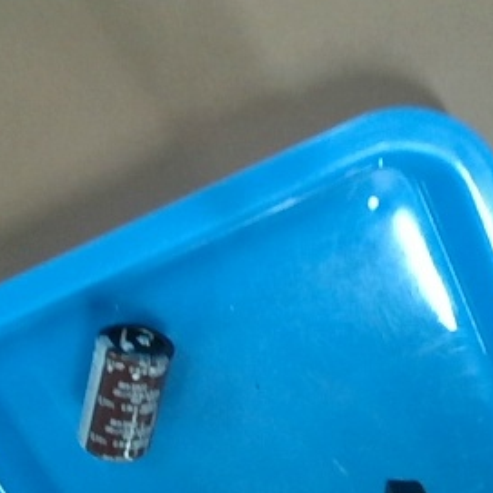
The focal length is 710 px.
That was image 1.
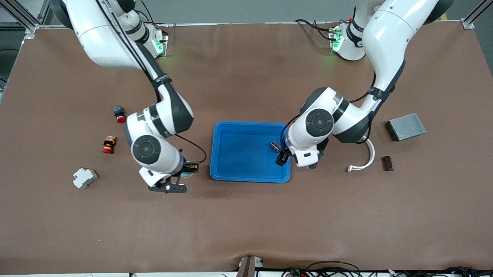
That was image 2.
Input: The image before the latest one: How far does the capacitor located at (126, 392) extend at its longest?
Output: 5.2 centimetres
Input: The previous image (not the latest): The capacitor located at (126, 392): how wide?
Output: 2.8 centimetres
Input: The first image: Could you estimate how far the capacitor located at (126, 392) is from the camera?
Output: 26.0 centimetres
